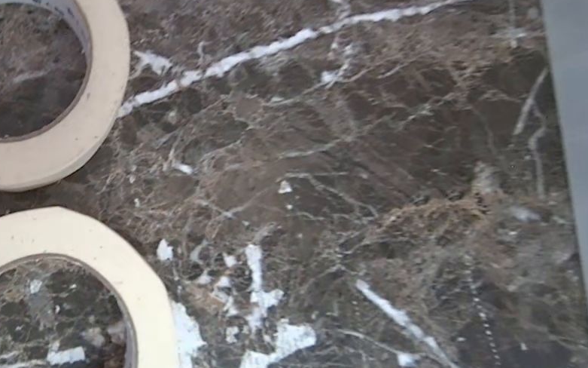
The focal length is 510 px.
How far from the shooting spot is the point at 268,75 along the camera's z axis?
11.15 inches

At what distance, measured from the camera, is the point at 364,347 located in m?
0.29

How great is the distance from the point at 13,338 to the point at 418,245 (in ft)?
0.70

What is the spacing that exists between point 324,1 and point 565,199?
164 mm

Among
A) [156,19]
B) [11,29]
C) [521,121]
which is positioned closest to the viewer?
[11,29]

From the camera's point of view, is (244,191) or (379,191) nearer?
(244,191)

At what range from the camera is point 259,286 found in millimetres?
271

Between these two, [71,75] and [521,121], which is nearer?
[71,75]

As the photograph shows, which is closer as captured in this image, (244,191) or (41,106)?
(41,106)

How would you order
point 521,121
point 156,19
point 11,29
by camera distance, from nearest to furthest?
point 11,29, point 156,19, point 521,121

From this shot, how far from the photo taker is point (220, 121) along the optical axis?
0.889 feet

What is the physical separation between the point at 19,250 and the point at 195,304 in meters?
0.09

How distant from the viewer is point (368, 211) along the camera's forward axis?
0.30 meters

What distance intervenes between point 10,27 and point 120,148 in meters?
0.08

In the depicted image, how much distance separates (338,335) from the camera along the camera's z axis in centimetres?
28.5

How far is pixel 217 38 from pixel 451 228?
155 mm

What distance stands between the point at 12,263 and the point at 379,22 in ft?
0.76

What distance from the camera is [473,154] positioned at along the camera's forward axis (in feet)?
1.06

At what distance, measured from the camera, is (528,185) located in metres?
0.33

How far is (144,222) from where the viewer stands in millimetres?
252

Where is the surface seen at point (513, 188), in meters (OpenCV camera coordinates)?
(0.110, 0.000, 0.330)

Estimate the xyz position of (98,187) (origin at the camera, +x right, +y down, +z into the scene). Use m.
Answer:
(-0.098, 0.003, 0.244)

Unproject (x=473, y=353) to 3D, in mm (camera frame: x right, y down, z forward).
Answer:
(83, 79, 311)
